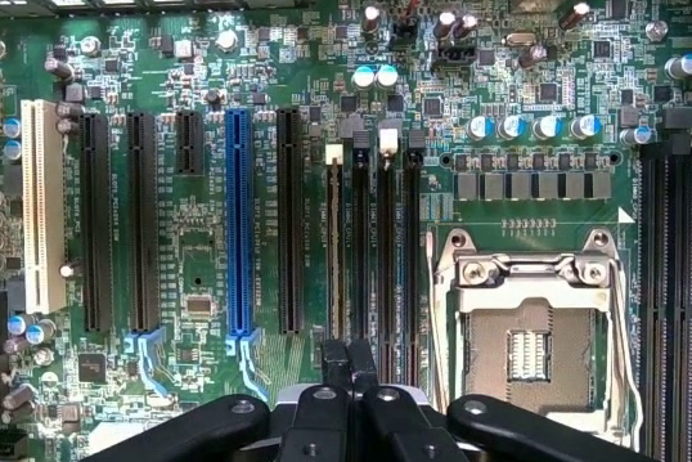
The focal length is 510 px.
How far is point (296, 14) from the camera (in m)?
0.206
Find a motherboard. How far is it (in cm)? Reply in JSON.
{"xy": [203, 52], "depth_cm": 20.9}
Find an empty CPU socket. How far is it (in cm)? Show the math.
Position in the image: (531, 335)
Edge pixels: (456, 344), (613, 326)
Apparent size = √((613 − 456)² + (344 − 326)²) = 158 px
Real size ≈ 6.1 cm
Depth = focal length × real size / apparent size = 510 × 6.1 / 158 = 19.7 cm
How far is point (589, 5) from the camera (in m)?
0.198
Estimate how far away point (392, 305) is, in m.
0.203
